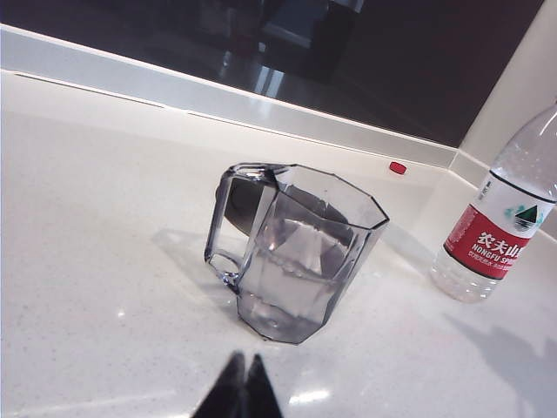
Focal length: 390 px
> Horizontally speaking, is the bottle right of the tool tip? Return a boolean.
True
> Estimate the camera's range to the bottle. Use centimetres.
I'd say 36.5 centimeters.
